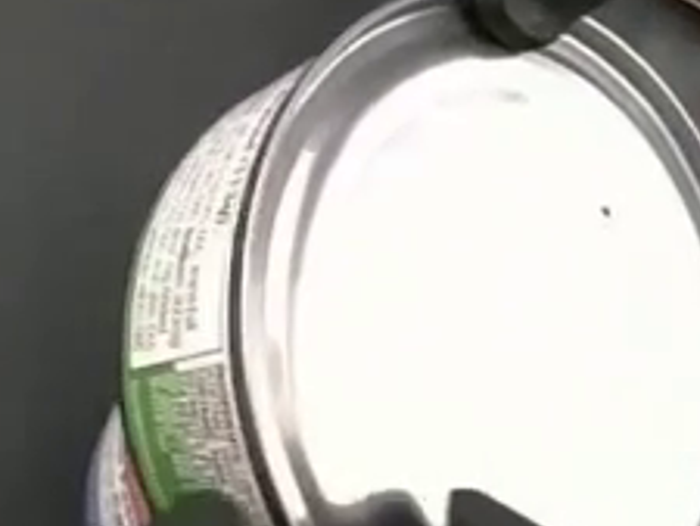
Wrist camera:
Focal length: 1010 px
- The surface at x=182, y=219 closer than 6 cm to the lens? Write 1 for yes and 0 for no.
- 0
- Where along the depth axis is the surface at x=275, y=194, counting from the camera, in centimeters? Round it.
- ~11 cm
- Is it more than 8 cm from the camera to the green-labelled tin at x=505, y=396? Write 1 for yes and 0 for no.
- 1
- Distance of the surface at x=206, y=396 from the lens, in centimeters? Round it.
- ~10 cm
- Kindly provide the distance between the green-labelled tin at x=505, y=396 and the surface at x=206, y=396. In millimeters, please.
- ~39 mm
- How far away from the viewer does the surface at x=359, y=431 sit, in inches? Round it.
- ~4 in
